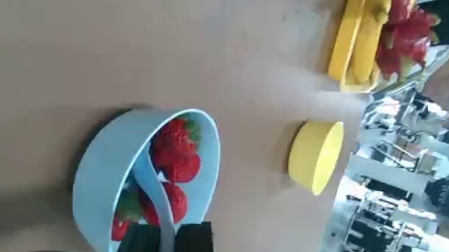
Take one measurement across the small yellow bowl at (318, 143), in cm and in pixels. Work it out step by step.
Real size ≈ 9.9 cm
Edge pixels: (303, 185), (325, 122)
Size in pixels = sqrt((325 - 303)^2 + (185 - 122)^2) = 67 px
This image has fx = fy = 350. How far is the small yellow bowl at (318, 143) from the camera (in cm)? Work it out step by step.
Distance from the camera = focal length * real size / size in pixels = 350 * 9.9 / 67 = 51.7 cm
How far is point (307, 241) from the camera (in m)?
0.809
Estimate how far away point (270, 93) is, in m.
0.417
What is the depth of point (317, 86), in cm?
54.3
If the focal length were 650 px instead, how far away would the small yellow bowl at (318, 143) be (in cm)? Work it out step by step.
Distance from the camera = focal length * real size / size in pixels = 650 * 9.9 / 67 = 96.0 cm
